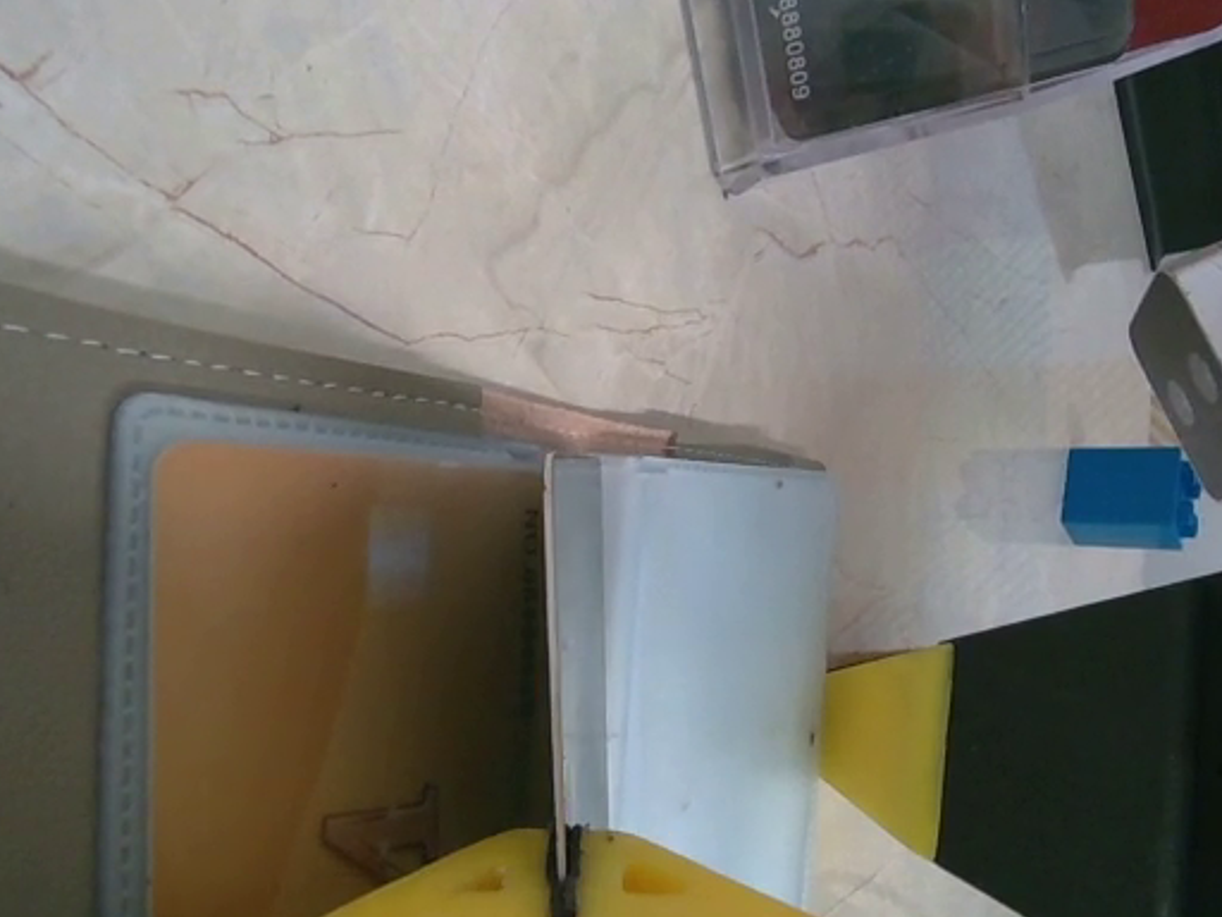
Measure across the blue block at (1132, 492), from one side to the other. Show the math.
True size ≈ 3.9 cm
Edges: (1132, 450), (1132, 548)
Size in the image = 548 − 450 = 98 px
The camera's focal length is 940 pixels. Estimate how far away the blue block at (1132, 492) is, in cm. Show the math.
Depth = focal length × true size / size in the image = 940 × 3.9 / 98 = 37.4 cm
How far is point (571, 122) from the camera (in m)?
0.131
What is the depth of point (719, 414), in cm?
16.5
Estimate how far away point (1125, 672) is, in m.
0.138
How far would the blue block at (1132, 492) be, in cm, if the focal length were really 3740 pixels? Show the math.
Depth = focal length × true size / size in the image = 3740 × 3.9 / 98 = 148.8 cm
